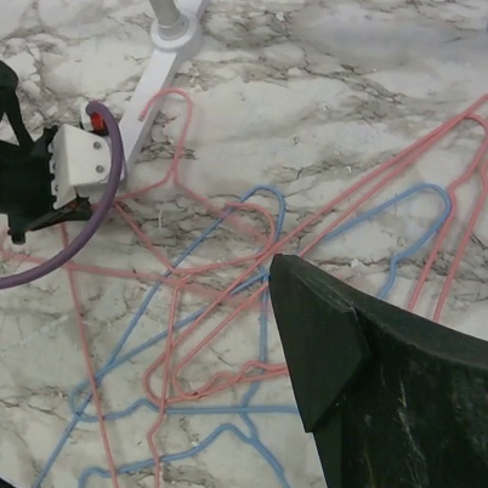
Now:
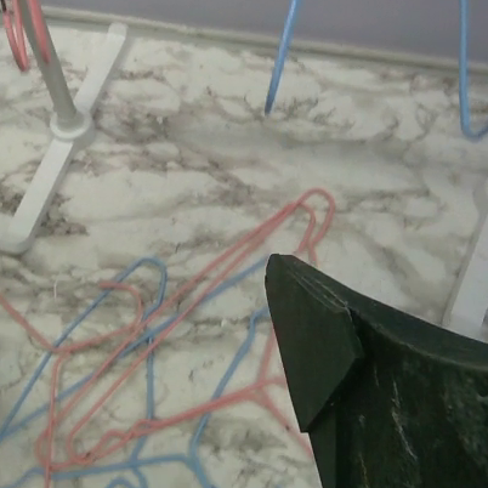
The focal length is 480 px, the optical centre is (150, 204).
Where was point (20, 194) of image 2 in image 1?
[120, 115]
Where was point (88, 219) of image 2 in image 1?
[195, 141]
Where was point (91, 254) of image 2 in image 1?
[199, 181]
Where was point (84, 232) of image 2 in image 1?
[191, 156]
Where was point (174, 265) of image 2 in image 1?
[295, 194]
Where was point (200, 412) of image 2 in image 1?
hidden
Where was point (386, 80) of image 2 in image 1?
out of view
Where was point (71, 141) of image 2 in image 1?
[174, 51]
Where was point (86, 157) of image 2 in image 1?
[193, 68]
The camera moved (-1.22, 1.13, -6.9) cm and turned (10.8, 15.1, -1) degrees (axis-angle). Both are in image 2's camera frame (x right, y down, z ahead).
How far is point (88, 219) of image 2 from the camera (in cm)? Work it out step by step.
Same point in image 1: (195, 141)
Lens distortion: small
Corrected for the turn = (195, 141) rotated by (-10.8, -15.1, 1) degrees = (68, 232)
Disparity in x = 68 − 88 = -20 px
Pixels from centre = 68 − 150 = -82 px
Depth = (focal length × move right − pixels from centre × move ahead) / disparity = (480 × (-1.22) − (-82) × (-6.9)) / (-20) = (-585.6 − 565.8) / (-20) = -1151.4 / (-20) = 57.6 cm
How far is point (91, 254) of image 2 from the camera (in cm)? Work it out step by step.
Same point in image 1: (199, 181)
Lens distortion: small
Corrected for the turn = (199, 181) rotated by (-10.8, -15.1, 1) degrees = (71, 272)
Disparity in x = 71 − 91 = -20 px
Pixels from centre = 71 − 150 = -79 px
Depth = (focal length × move right − pixels from centre × move ahead) / disparity = (480 × (-1.22) − (-79) × (-6.9)) / (-20) = (-585.6 − 545.1) / (-20) = -1130.7 / (-20) = 56.5 cm
